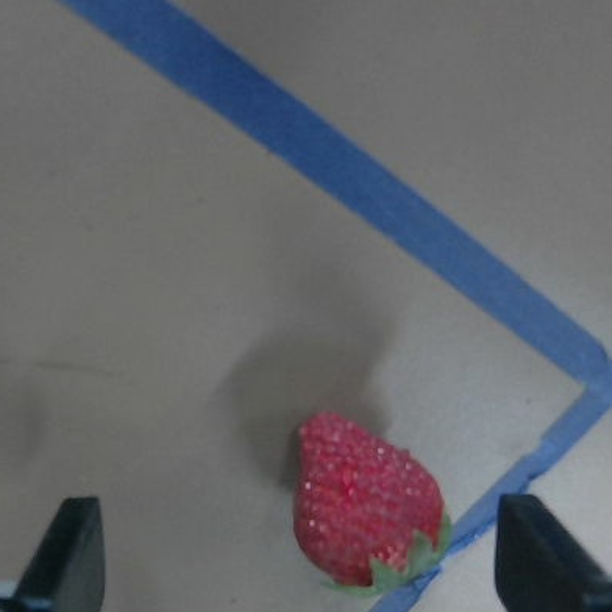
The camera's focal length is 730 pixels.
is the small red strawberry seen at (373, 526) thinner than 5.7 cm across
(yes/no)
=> yes
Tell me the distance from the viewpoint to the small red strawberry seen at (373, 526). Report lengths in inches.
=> Close to 5.6 in.
